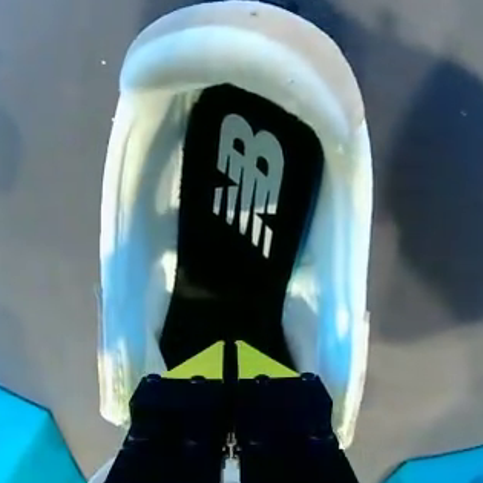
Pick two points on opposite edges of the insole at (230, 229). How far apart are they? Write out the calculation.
True size ≈ 5.4 cm
Opposite edges: (179, 223), (303, 239)
Apparent size = sqrt((303 - 179)^2 + (239 - 223)^2) = 125 px
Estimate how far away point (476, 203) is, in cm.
16.2
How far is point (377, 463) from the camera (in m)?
0.254
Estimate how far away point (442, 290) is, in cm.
18.3
